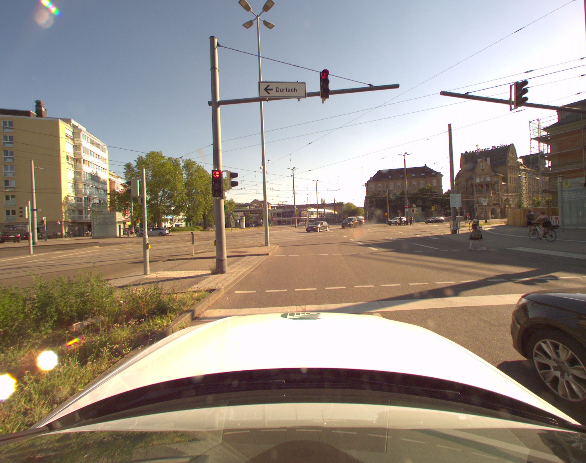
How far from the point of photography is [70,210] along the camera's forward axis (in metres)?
50.9

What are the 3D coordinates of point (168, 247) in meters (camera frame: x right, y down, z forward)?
(-8.99, 1.14, 17.95)

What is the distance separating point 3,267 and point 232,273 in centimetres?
1181

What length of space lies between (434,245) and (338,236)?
10.1 meters

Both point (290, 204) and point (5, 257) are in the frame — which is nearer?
point (5, 257)

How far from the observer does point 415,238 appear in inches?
780

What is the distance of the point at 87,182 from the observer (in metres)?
54.3

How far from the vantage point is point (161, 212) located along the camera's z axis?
211 ft

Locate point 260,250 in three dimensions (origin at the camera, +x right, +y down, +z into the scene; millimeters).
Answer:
(-1645, 952, 12819)

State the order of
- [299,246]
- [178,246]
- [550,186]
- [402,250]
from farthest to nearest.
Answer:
[550,186] > [178,246] > [299,246] > [402,250]

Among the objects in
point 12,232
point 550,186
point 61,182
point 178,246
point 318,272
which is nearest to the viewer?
point 318,272

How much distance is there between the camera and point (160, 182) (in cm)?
5497

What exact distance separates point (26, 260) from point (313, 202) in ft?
157

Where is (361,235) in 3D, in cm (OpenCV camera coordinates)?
(685, 33, 2407)

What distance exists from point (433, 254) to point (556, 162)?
95.8ft

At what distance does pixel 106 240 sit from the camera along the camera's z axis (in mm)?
33280

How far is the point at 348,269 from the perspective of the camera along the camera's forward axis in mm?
7889

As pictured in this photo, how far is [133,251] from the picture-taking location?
16736 millimetres

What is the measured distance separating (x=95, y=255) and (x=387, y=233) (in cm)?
2418

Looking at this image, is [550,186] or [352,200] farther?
[352,200]

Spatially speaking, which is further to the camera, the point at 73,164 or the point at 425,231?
the point at 73,164

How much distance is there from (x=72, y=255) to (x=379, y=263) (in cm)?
1785

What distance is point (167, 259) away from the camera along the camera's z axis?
1184 cm
